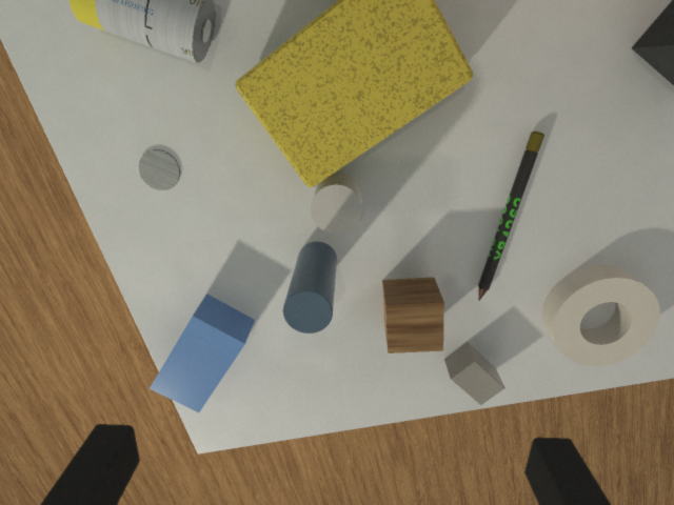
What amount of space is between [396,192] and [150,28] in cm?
15.8

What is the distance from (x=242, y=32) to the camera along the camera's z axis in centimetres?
24.4

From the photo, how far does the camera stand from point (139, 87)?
25.7 cm

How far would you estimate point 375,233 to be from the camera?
0.942ft

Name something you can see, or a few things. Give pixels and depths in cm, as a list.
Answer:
- pen (510, 210): 27.1 cm
- cylinder (312, 289): 22.7 cm
- block (413, 315): 26.9 cm
- sponge (353, 80): 22.1 cm
- battery (155, 23): 21.5 cm
- coin (159, 169): 27.4 cm

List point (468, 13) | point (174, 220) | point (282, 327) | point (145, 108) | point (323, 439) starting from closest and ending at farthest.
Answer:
point (468, 13) → point (145, 108) → point (174, 220) → point (282, 327) → point (323, 439)

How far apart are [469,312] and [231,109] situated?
20.4 cm

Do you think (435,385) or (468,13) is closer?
(468,13)

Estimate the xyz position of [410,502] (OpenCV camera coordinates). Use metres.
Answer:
(0.238, 0.814, 1.444)

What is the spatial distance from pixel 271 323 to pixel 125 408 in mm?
1246

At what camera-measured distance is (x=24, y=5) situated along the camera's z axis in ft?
0.797

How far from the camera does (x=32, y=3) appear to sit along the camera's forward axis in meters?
0.242

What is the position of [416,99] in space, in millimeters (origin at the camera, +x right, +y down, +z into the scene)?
(40, -77, 223)

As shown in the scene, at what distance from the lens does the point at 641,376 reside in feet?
1.058

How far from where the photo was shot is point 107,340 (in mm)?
1239

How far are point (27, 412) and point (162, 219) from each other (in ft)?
4.728

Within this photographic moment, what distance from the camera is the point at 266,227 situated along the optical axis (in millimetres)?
288

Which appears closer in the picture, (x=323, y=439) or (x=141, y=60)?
(x=141, y=60)
